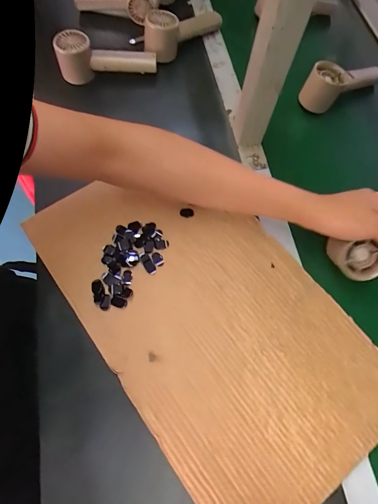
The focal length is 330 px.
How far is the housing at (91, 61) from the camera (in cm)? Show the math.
Edges: (59, 68), (154, 53)
Physical size ≈ 16.5 cm
Apparent size = √((154 − 59)² + (68 − 53)²) = 96 px
Depth = focal length × physical size ÷ apparent size = 330 × 16.5 ÷ 96 = 56.7 cm
